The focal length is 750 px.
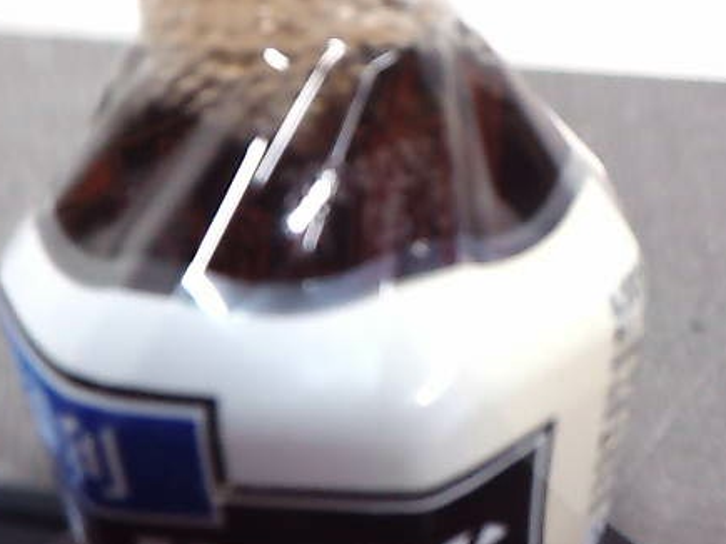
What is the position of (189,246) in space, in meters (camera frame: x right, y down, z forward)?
(-0.012, -0.002, 0.054)

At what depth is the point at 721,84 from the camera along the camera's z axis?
23.05 inches

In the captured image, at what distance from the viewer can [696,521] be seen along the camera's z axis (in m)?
0.28

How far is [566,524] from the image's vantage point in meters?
0.07

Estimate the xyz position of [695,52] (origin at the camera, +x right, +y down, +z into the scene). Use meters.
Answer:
(0.242, -0.160, 0.565)

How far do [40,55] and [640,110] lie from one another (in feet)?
1.48

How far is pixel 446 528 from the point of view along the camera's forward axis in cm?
5.6

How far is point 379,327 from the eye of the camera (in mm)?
52

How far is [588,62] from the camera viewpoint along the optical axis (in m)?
0.58

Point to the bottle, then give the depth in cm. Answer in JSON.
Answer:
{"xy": [341, 389], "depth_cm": 5.0}

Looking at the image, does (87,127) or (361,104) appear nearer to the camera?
(361,104)

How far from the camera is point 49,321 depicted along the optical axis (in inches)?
2.18

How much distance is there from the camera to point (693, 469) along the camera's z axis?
0.30 meters

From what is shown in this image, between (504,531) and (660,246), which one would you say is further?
(660,246)

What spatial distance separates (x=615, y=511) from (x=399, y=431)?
259mm

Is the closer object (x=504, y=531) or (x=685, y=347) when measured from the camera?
(x=504, y=531)

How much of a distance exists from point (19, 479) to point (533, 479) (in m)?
0.27

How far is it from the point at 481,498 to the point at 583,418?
1.2cm
